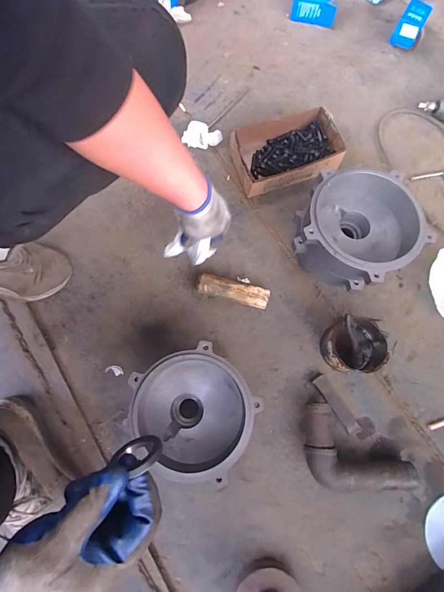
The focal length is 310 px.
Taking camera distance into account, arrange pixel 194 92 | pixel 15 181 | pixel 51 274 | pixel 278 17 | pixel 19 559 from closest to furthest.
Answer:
1. pixel 19 559
2. pixel 15 181
3. pixel 51 274
4. pixel 194 92
5. pixel 278 17

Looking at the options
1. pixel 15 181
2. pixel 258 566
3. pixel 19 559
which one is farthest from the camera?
pixel 258 566

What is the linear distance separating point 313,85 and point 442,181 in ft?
1.354

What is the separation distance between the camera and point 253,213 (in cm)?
71.9

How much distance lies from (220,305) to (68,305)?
318mm

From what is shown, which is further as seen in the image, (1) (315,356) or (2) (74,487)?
(1) (315,356)

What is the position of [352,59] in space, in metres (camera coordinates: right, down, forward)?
(0.360, -0.653, 0.867)

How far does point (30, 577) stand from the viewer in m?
0.214

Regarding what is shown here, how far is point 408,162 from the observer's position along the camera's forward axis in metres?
0.785

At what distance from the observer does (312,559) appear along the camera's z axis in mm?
544

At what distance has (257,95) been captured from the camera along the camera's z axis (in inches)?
32.03

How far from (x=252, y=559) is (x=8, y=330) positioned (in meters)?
0.620

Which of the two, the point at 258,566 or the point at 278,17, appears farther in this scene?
the point at 278,17

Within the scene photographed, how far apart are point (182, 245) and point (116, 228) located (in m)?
0.201

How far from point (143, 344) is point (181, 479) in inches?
10.28

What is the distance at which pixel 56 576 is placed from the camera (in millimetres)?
216

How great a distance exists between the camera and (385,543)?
0.554 metres

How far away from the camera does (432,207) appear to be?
0.740 metres

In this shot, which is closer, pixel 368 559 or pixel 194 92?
pixel 368 559

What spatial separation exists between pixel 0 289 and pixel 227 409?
1.584 feet

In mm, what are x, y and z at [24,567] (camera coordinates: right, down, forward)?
(-136, 186, 216)

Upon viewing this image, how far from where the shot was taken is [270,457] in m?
0.590

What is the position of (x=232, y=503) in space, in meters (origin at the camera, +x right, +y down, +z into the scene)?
(0.019, 0.376, 0.571)
